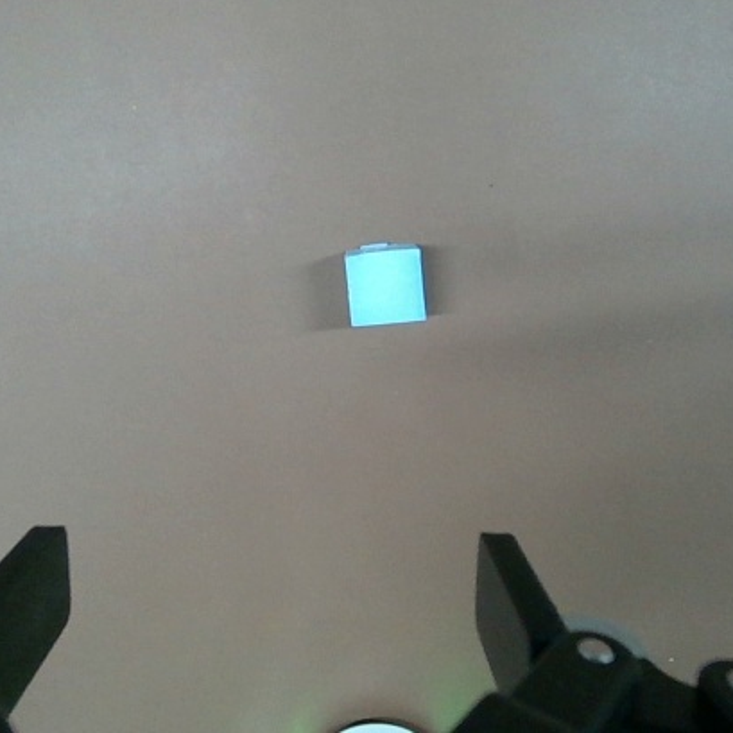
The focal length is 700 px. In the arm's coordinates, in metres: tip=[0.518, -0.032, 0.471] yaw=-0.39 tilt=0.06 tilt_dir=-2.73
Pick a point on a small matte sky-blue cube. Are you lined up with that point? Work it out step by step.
Small matte sky-blue cube: pixel (386, 271)
Where the gripper would land: (328, 311)
Offset right in the image ≈ 0.050 m
Offset up in the image ≈ 0.040 m
Image right, in the arm's axes = (cos(yaw), sin(yaw)) = (cos(-0.39), sin(-0.39)) = (0.925, -0.380)
Image up, in the arm's axes = (-sin(yaw), cos(yaw)) = (0.380, 0.925)
Move = offset right × image right + offset up × image up = 0.050 × (0.925, -0.380) + 0.040 × (0.380, 0.925) = (0.061, 0.018) m
Goal = tip + move = (0.518, -0.032) + (0.061, 0.018) = (0.579, -0.014) m
Length of the move = √(0.061² + 0.018²) = 0.064 m
Lined up (within 0.02 m)? 0.064 ≥ 0.02, so no
